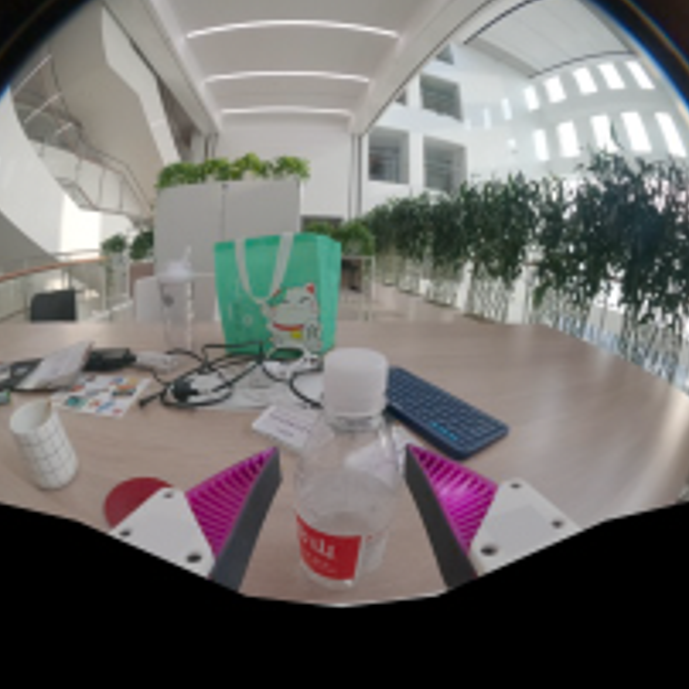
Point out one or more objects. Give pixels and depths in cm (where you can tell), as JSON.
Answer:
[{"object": "green tote bag", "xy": [277, 284], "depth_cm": 56.9}, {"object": "dark blue keyboard", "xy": [441, 411], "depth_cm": 41.4}, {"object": "white cup", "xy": [42, 448]}, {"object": "clear water bottle", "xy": [346, 468]}, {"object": "pale wooden table", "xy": [557, 417], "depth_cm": 39.3}]

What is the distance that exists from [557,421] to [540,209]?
7.928 ft

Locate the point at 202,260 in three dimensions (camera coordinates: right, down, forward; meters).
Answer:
(-1.358, -0.794, 2.552)

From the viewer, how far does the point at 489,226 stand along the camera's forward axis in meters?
2.441

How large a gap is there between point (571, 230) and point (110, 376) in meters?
2.771

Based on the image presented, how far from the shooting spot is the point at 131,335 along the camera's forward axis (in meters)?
0.721

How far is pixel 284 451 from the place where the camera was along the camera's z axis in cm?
32.7

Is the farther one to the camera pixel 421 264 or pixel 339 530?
pixel 421 264

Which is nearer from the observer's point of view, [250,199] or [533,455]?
[533,455]

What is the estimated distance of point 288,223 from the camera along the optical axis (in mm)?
2630

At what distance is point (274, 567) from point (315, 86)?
7.406 metres

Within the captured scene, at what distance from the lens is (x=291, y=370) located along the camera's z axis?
0.486 m

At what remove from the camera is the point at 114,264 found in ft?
7.988

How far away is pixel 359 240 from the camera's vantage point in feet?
9.008

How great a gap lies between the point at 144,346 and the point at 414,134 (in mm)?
6970

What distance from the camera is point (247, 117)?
18.015 ft

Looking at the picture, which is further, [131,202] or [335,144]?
[335,144]

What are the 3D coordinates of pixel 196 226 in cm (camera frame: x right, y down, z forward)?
(-143.0, -112.4, 245.2)
